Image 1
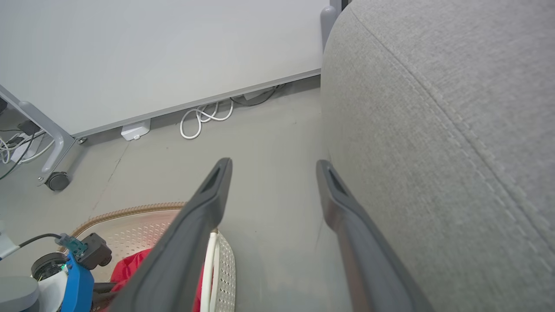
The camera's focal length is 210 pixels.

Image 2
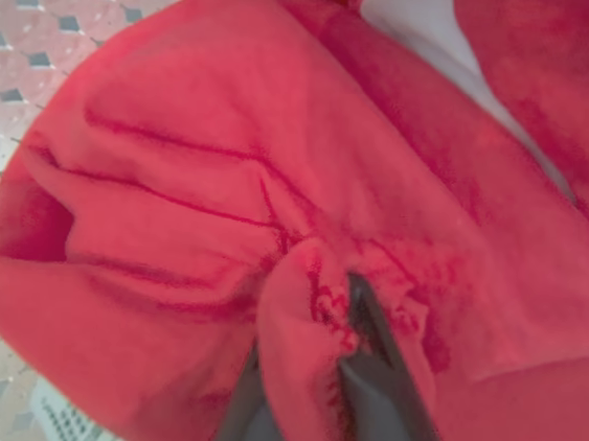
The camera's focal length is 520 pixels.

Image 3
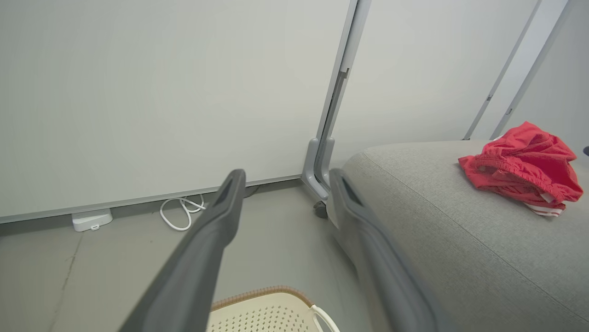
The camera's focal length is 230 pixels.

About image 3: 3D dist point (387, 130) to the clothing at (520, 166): 642 mm
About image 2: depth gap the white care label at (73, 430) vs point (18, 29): 27 mm
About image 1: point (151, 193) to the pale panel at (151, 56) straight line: 373 mm
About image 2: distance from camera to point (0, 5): 120 mm
